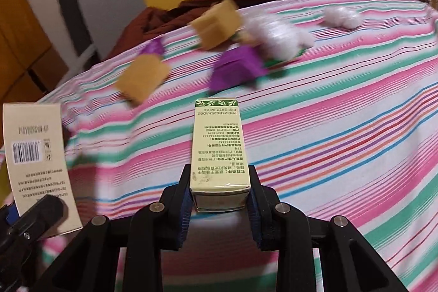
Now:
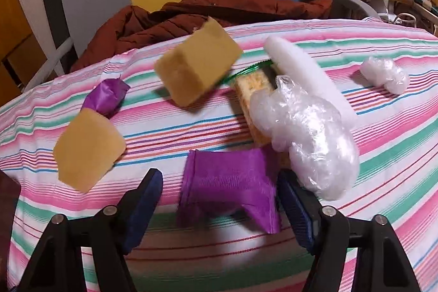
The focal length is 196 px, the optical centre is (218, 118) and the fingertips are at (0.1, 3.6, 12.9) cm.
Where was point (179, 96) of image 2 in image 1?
[209, 42]
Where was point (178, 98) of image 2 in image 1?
[207, 44]
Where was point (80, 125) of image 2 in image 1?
[140, 61]
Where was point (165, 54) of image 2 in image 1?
[200, 17]
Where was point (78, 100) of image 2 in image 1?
[122, 68]
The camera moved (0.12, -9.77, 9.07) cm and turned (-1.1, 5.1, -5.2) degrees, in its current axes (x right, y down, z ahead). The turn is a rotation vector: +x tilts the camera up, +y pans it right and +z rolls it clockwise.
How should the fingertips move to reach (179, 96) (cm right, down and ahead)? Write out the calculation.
Match in image 1: (209, 42)
Lens distortion: too large to triangulate
Depth ≈ 16.6 cm
Right of the camera = (x − centre x) × depth / focal length = (179 − 218) × 16.6 / 196 = -3.3 cm
Down from the camera = (y − centre y) × depth / focal length = (96 − 118) × 16.6 / 196 = -1.9 cm
From the fingertips = (right, down, depth) − fingertips = (-3.3, -1.9, 16.6) − (0.1, 3.6, 12.9) = (-3.4, -5.5, 3.7) cm
Between the fingers? no
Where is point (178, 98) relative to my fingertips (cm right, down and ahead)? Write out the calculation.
Match in image 1: (207, 44)
Lens distortion: too large to triangulate
Depth ≈ 16.8 cm
Right of the camera = (x − centre x) × depth / focal length = (178 − 218) × 16.8 / 196 = -3.4 cm
Down from the camera = (y − centre y) × depth / focal length = (98 − 118) × 16.8 / 196 = -1.7 cm
From the fingertips = (right, down, depth) − fingertips = (-3.4, -1.7, 16.8) − (0.1, 3.6, 12.9) = (-3.5, -5.3, 3.9) cm
Between the fingers? no
